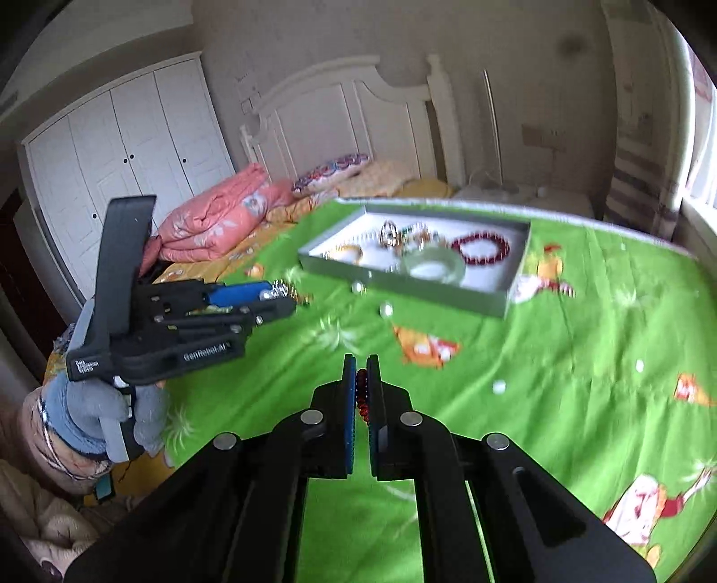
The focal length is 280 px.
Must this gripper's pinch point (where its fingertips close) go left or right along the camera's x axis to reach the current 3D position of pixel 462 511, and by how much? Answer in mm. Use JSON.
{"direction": "right", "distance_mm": 20}

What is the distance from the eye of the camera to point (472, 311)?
0.844 feet

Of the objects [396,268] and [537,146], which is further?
[537,146]

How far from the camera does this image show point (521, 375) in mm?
189

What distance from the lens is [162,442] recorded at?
206 mm

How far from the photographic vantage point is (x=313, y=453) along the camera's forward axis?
68mm

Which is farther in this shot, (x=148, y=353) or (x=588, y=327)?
(x=588, y=327)

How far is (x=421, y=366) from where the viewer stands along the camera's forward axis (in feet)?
0.743

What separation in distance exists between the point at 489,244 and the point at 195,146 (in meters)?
2.406

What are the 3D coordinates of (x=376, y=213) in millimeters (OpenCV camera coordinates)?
(28, -149, 477)

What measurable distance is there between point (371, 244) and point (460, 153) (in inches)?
32.82

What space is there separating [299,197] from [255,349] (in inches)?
40.18

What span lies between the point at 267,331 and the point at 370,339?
13.0cm

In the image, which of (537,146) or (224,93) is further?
(224,93)

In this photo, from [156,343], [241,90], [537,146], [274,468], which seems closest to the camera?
[274,468]

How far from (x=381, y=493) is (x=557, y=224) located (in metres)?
0.435

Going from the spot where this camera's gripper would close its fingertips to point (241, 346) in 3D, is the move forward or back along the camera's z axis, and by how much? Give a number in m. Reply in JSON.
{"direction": "forward", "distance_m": 0.028}

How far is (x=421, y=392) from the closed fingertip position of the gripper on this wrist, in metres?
0.099

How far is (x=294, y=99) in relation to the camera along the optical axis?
1.235 m

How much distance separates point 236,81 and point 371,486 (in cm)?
231.2

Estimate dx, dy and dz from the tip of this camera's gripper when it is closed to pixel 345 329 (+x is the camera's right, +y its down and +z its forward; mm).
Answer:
(-17, -3, 158)

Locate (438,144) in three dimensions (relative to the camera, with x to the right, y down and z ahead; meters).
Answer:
(0.326, -0.635, 0.998)

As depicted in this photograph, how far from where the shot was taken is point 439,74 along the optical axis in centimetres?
77.0

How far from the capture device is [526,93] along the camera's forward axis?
0.659 meters

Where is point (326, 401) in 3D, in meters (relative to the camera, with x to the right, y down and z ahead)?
(-0.012, 0.036, 0.091)

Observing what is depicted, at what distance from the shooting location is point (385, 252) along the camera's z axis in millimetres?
391

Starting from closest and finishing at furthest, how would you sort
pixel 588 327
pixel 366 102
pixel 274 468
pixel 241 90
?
pixel 274 468 < pixel 588 327 < pixel 366 102 < pixel 241 90
